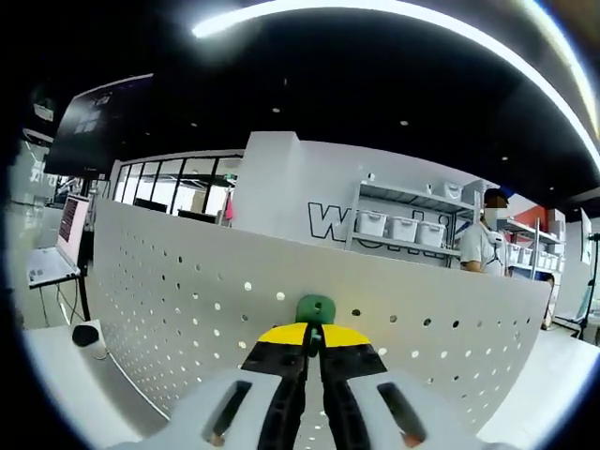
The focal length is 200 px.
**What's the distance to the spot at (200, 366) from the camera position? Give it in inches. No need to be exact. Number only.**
6

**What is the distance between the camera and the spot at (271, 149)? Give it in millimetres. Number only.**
2678

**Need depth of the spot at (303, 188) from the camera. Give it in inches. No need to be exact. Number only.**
107

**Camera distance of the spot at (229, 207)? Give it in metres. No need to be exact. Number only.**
2.58

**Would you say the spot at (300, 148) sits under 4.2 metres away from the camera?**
yes

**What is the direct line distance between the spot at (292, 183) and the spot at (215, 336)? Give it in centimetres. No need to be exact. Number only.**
268

